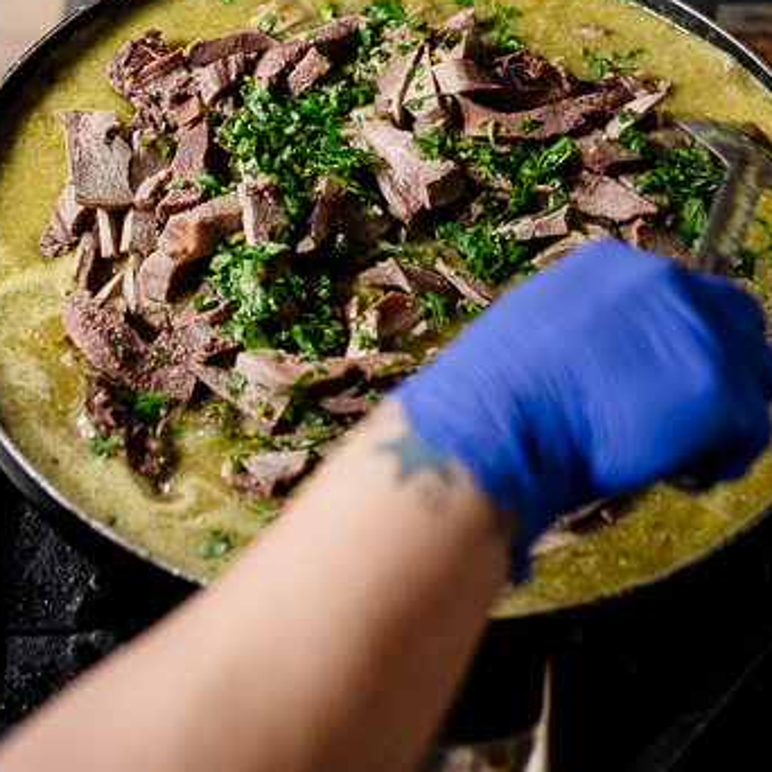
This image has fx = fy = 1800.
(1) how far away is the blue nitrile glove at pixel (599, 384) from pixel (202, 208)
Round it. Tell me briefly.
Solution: 24 cm
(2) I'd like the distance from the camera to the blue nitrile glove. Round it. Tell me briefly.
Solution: Around 66 cm.
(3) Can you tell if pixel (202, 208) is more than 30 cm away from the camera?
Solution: yes
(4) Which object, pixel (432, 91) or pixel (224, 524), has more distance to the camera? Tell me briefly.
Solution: Pixel (432, 91) lies farther out.
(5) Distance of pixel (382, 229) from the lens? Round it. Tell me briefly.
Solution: Maybe 85 cm.
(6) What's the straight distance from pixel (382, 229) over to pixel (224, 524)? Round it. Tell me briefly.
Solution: Just about 17 cm.
